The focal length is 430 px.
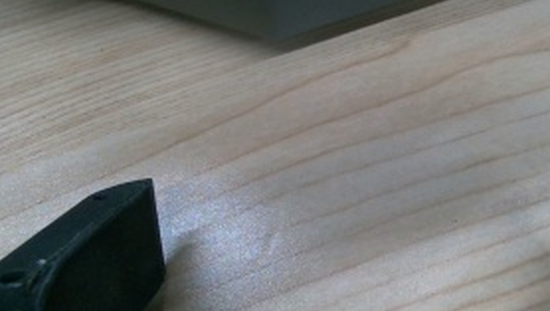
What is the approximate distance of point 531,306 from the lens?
108mm

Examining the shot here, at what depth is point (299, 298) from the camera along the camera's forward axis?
0.117m

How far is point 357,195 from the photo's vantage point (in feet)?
0.426

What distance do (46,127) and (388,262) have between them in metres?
0.122

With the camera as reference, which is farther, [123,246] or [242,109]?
[242,109]

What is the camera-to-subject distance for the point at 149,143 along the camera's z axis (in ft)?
0.480

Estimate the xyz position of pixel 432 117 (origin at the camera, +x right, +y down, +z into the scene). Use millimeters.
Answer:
(53, -13, 140)

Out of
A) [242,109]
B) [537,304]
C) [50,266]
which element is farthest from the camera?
[242,109]

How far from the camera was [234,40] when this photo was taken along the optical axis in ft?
0.549

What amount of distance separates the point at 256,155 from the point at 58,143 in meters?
0.067

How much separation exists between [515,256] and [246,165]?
8.5 cm

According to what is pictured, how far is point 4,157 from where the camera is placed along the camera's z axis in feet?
0.497

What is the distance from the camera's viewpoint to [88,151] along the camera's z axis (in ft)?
0.487

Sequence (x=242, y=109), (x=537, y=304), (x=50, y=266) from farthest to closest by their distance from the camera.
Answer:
(x=242, y=109)
(x=537, y=304)
(x=50, y=266)

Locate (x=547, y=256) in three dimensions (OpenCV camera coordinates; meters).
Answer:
(0.078, 0.029, 0.114)

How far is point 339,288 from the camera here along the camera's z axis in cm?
11.7

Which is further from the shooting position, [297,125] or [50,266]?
[297,125]

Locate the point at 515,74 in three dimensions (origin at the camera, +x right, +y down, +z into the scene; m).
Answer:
(0.085, -0.029, 0.145)

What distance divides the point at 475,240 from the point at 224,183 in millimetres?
78

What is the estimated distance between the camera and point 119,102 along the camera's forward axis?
0.521 feet

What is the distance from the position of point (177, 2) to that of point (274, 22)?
0.128 feet

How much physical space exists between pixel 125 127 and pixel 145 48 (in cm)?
3.6

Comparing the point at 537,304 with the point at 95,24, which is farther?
the point at 95,24
